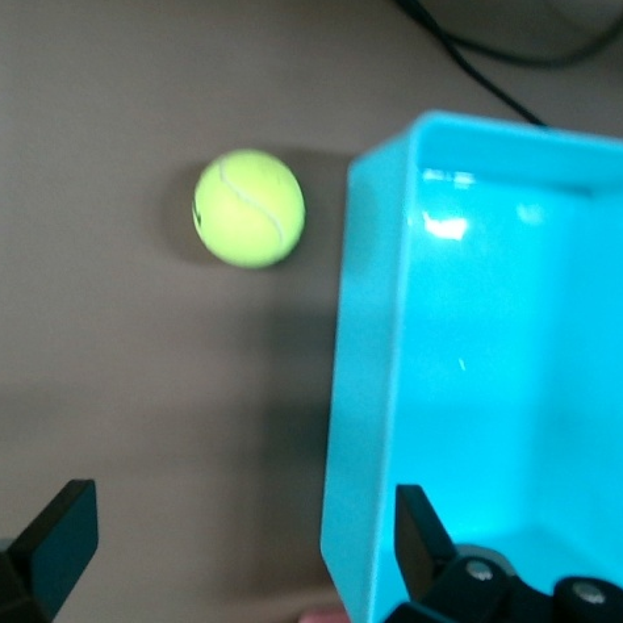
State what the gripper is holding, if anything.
The gripper isn't holding anything.
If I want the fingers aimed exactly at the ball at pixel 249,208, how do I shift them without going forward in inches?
0.2 inches left, 3.9 inches up.
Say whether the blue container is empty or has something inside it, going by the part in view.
It looks empty
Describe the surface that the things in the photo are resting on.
They are on a plain, smooth, greyish-brown surface.
